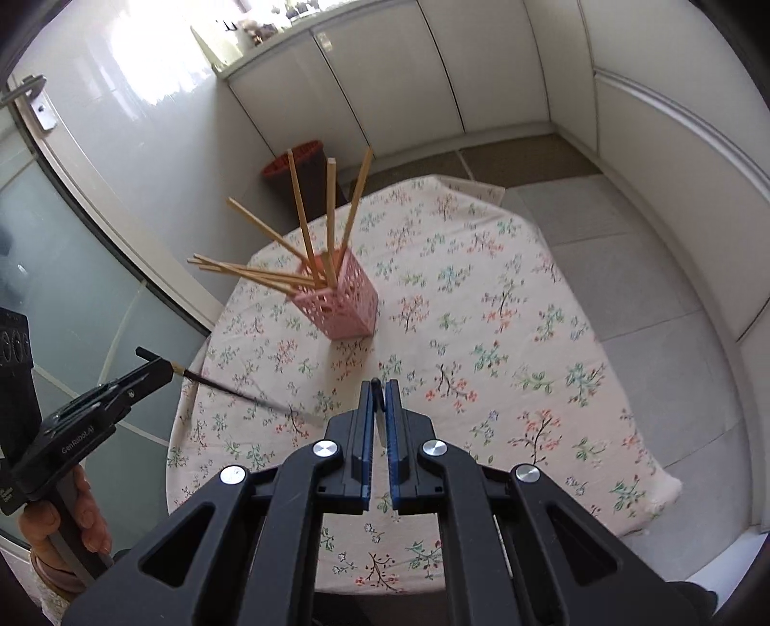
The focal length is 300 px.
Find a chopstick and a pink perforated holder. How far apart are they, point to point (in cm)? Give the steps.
Chopstick: pixel (356, 194), depth ≈ 32.6 cm
Pink perforated holder: pixel (343, 311), depth ≈ 35.6 cm
Difference in the image plane ≈ 13.8 cm
Depth difference = 35.6 - 32.6 = 3.0 cm
Straight-line distance = √(difference in the image plane² + depth difference²) = √(13.8² + 3.0²) = 14.1 cm
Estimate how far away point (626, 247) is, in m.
0.57
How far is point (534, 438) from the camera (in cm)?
24.3
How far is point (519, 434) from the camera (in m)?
0.25
